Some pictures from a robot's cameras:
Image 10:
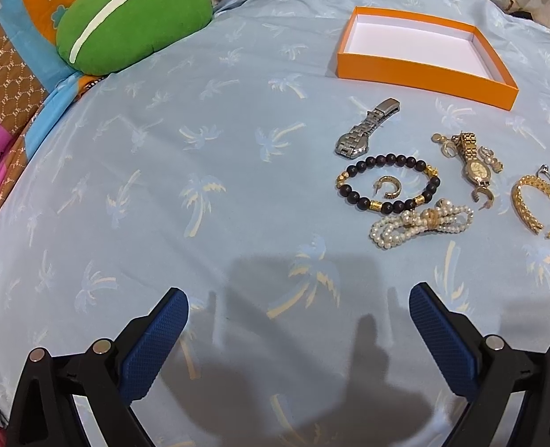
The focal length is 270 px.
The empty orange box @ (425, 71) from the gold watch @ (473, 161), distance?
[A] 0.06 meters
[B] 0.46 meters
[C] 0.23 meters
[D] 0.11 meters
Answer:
D
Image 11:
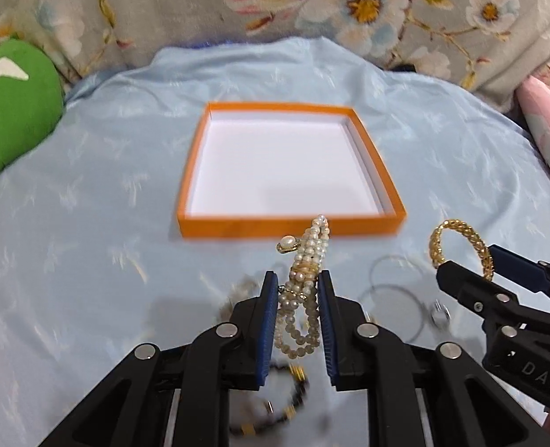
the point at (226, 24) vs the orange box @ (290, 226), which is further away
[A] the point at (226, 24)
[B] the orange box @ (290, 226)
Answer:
A
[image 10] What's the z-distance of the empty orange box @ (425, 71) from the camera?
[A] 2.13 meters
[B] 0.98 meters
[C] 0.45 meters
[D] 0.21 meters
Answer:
D
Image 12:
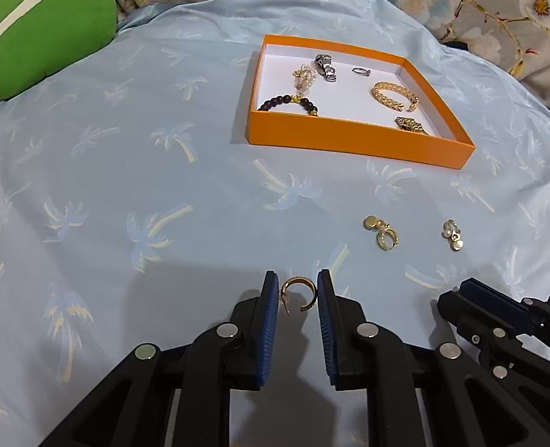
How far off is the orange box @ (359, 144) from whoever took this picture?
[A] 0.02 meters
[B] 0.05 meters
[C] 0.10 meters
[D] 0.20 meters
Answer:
D
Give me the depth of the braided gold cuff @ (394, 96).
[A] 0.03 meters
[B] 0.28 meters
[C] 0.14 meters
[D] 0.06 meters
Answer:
B
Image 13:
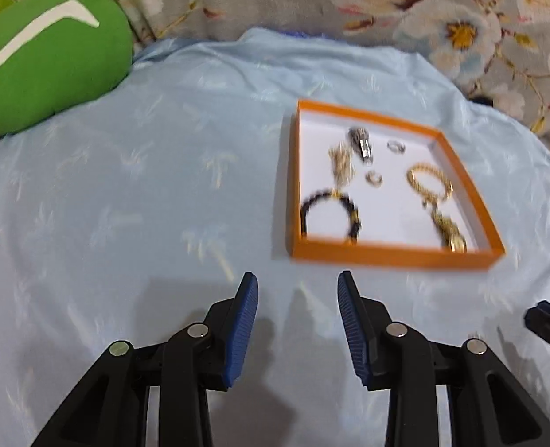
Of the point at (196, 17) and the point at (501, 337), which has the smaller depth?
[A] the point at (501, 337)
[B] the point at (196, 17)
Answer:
A
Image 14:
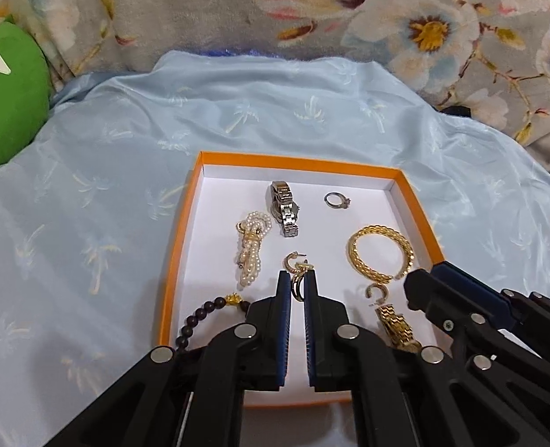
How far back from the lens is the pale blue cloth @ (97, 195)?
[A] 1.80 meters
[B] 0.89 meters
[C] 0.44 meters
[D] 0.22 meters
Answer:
D
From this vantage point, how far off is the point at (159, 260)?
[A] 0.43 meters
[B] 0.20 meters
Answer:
B
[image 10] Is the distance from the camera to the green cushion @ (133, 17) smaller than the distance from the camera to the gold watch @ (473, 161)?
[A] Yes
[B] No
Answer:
B
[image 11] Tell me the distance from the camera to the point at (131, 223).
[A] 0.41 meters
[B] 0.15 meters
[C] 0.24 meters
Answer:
C
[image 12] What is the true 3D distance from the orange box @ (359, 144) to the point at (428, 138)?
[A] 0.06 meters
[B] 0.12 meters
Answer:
A
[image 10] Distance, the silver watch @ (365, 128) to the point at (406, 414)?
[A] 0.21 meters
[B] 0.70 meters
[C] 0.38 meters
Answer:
A
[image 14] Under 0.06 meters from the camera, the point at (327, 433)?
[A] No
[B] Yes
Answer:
A
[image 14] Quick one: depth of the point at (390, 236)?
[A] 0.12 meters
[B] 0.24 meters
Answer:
B
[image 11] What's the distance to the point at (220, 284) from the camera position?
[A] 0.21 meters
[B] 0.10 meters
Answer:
A
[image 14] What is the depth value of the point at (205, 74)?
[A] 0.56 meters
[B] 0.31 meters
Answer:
B
